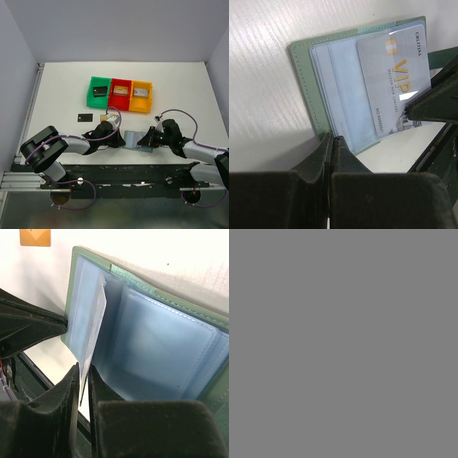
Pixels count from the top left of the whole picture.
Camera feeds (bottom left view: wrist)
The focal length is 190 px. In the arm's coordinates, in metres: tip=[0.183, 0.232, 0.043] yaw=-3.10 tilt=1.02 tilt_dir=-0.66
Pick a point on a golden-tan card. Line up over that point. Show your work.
Golden-tan card: at (35, 237)
Going straight down, the gripper lands at: (102, 363)
Gap right in the image ≈ -0.126 m
Gap up in the image ≈ 0.121 m
Image right, in the arm's axes = (cos(yaw), sin(yaw)) = (cos(-3.10), sin(-3.10)) = (-0.999, -0.042)
Image up, in the arm's axes = (-sin(yaw), cos(yaw)) = (0.042, -0.999)
Move = gap right × image right + gap up × image up = -0.126 × (-0.999, -0.042) + 0.121 × (0.042, -0.999) = (0.131, -0.116) m
Target = tip + move = (0.183, 0.232) + (0.131, -0.116) = (0.314, 0.116) m
Length of the move = √(0.131² + (-0.116)²) = 0.175 m
Already lined up (within 0.02 m)? 0.175 ≥ 0.02, so no
